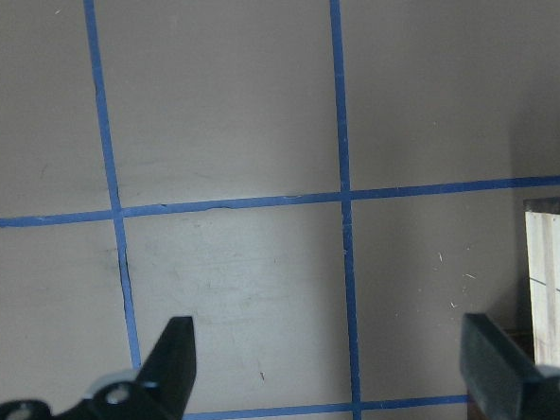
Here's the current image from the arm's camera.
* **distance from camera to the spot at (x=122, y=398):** 9.4 centimeters.
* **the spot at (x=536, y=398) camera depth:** 9.5 centimeters.
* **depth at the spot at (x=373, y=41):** 43.8 centimeters.
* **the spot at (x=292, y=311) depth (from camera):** 46.3 centimeters.
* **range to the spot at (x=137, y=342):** 47.0 centimeters.
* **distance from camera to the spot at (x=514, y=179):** 44.5 centimeters.
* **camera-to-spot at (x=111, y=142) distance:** 45.3 centimeters.
